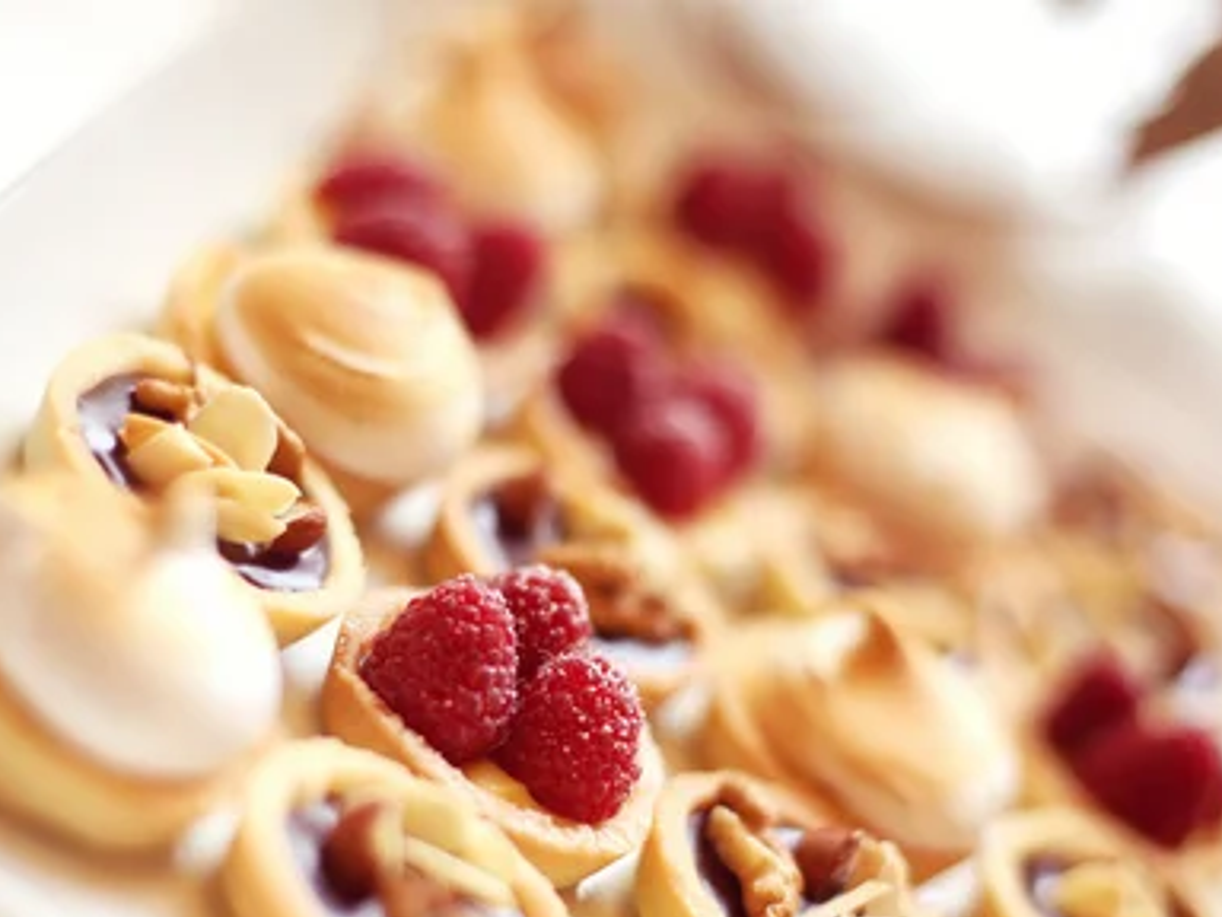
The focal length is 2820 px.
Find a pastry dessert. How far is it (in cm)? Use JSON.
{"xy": [84, 660], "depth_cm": 30.4}
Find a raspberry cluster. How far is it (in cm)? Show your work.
Location: (513, 689)
Edge pixels: (402, 609), (638, 775)
Size in the image = √((638 - 402)² + (775 - 609)²) = 289 px
Actual size ≈ 3.5 cm
Depth = focal length · actual size / size in the image = 2820 · 3.5 / 289 = 34.2 cm
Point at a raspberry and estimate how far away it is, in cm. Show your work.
Location: (450, 667)
Edge pixels: (443, 584), (453, 762)
Size in the image = √((453 - 443)² + (762 - 584)²) = 178 px
Actual size ≈ 2.1 cm
Depth = focal length · actual size / size in the image = 2820 · 2.1 / 178 = 33.3 cm
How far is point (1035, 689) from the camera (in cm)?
45.0
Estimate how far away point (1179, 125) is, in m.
0.472
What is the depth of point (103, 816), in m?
0.310
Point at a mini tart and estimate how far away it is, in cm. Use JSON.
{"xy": [20, 733], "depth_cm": 30.5}
